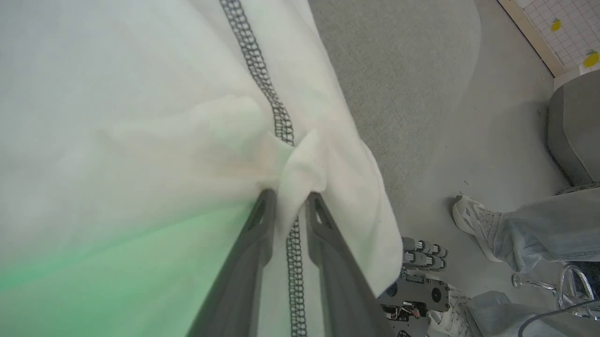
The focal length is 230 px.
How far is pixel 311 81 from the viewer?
123 mm

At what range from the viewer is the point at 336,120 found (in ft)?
0.424

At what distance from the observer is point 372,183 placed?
133 millimetres

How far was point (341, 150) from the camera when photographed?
13.0cm

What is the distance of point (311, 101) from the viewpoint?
4.90 inches

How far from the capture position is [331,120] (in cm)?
12.8

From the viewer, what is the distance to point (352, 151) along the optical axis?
132mm
